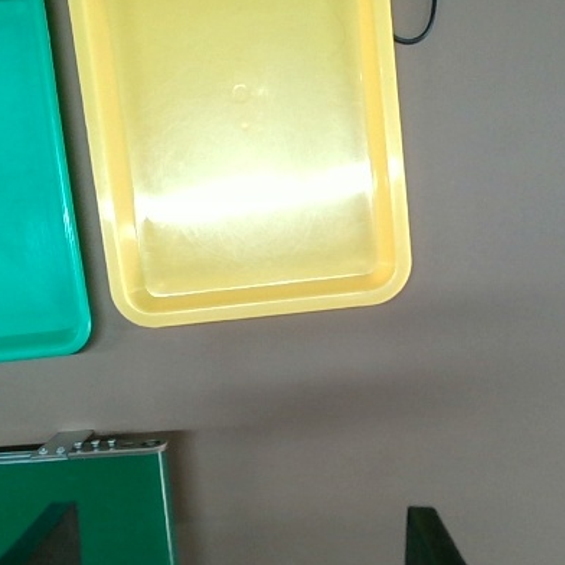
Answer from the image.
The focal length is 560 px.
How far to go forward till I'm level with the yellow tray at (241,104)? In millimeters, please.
358 millimeters or so.
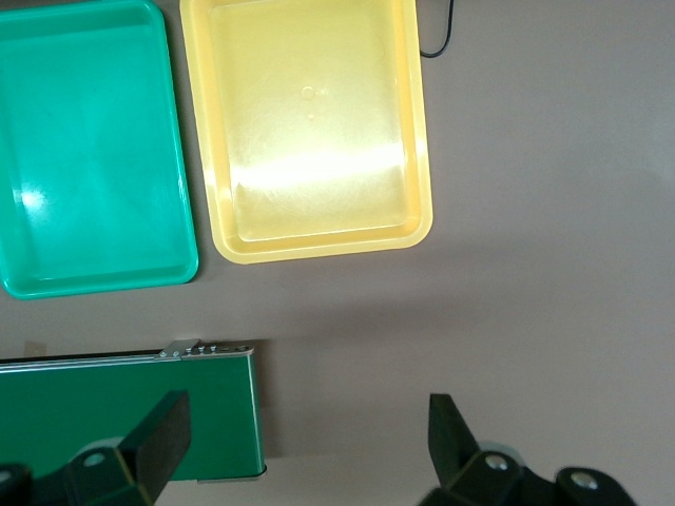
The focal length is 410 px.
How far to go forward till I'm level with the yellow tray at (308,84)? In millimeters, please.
358 millimeters or so.
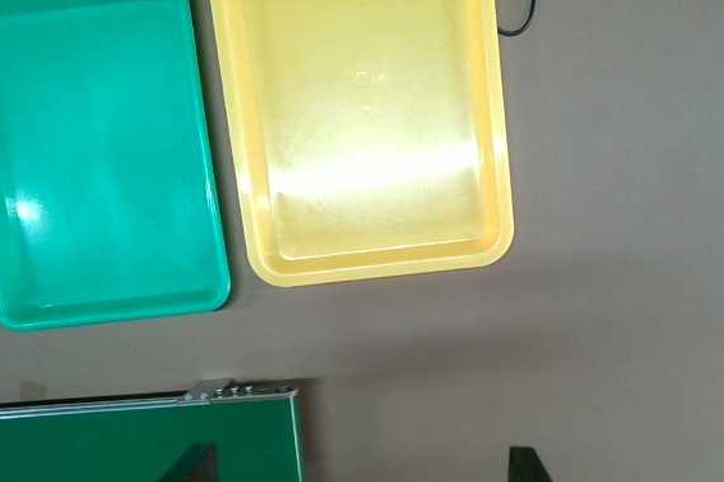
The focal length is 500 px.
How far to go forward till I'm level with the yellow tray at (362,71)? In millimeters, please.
360 millimeters or so.
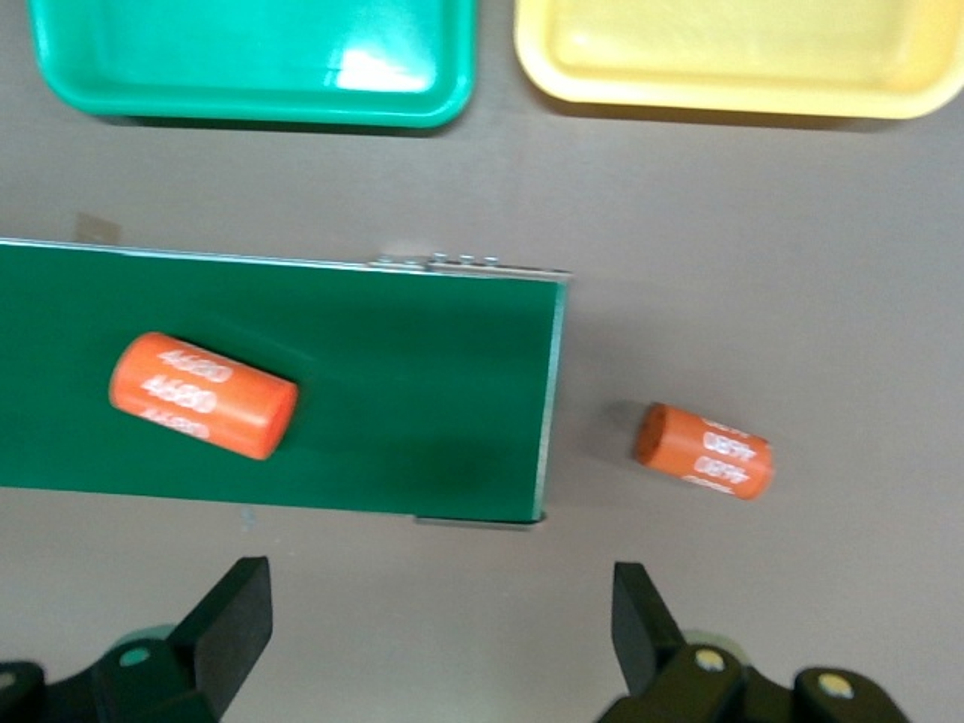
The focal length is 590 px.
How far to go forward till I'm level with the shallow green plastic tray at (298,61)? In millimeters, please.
220 millimeters or so.
